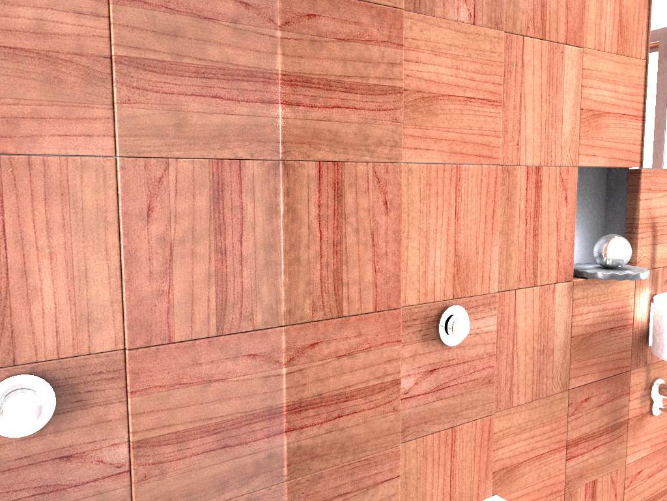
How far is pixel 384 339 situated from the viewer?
851 millimetres

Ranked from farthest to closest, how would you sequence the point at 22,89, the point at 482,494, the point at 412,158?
the point at 22,89 > the point at 412,158 > the point at 482,494

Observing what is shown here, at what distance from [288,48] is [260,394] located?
64 centimetres

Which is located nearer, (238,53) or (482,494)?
(482,494)

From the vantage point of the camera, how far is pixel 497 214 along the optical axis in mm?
657

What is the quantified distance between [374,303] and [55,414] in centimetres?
54

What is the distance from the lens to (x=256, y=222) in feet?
3.50

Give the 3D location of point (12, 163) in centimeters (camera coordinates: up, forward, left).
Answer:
(13, 85, 47)

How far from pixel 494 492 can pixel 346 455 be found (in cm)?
32

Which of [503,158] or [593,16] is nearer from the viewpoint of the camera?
[593,16]

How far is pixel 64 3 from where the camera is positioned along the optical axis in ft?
2.86

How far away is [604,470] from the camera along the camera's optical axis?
1.85 ft

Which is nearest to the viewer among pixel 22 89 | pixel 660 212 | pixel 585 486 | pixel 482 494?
pixel 660 212

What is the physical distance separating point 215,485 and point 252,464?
0.08 metres

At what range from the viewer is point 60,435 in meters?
0.92

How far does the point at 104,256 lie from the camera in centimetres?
94

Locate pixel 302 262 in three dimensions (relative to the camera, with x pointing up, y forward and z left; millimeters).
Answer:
(-22, 1042, 56)

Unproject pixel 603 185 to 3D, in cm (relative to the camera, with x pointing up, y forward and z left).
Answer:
(6, 55, -26)

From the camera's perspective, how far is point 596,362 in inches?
22.2

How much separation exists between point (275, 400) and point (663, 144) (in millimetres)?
836

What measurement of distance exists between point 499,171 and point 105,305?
0.66m

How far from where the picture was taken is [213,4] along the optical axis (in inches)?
38.9

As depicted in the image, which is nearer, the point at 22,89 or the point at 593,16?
the point at 593,16
